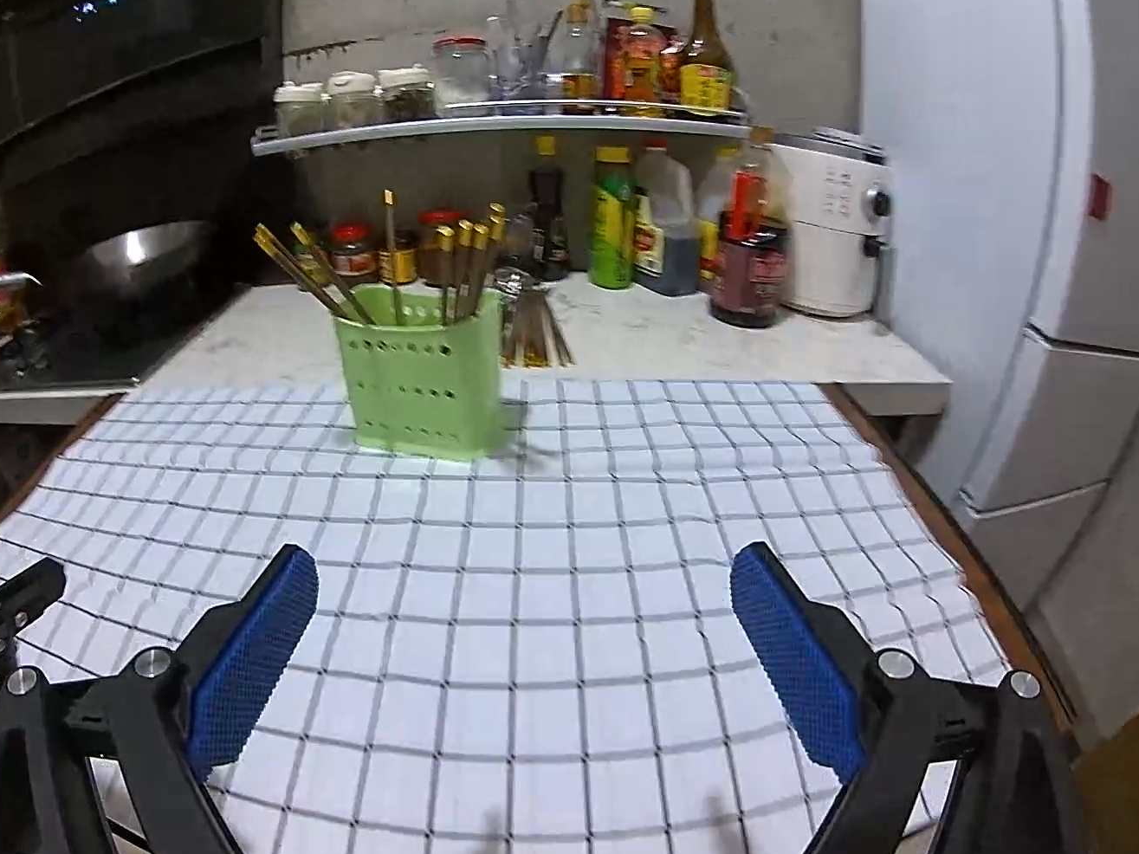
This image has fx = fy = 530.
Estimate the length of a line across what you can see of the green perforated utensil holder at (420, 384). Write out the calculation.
True size: about 15.2 cm
Edge pixels: (416, 294), (420, 454)
Size in the image = sqrt((420 - 416)^2 + (454 - 294)^2) = 160 px
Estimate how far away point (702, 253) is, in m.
0.832
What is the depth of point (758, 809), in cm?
19.6
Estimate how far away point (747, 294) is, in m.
0.708
